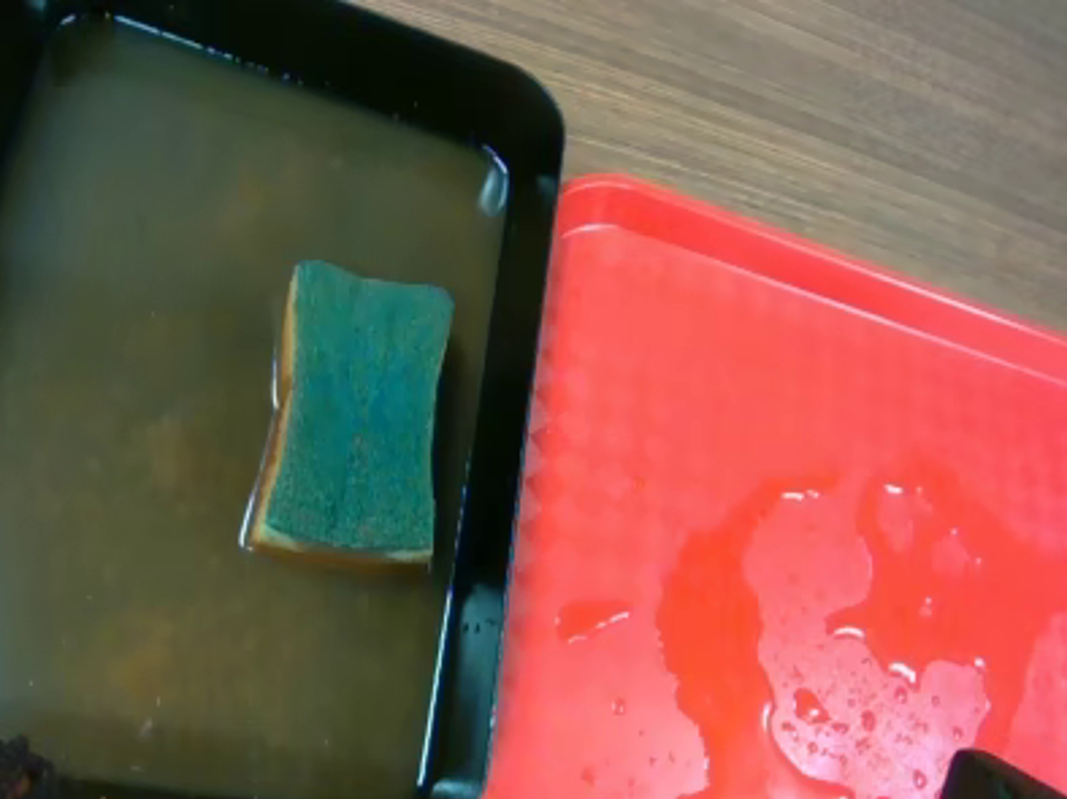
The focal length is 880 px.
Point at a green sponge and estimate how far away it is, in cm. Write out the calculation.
Pixel: (358, 415)
Edges: (335, 558), (374, 279)
Size in pixels = √((374 - 335)² + (558 - 279)²) = 282 px
Actual size ≈ 9.1 cm
Distance = focal length × actual size / size in pixels = 880 × 9.1 / 282 = 28.4 cm
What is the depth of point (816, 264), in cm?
37.9
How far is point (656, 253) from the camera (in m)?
0.364
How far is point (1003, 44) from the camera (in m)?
0.492
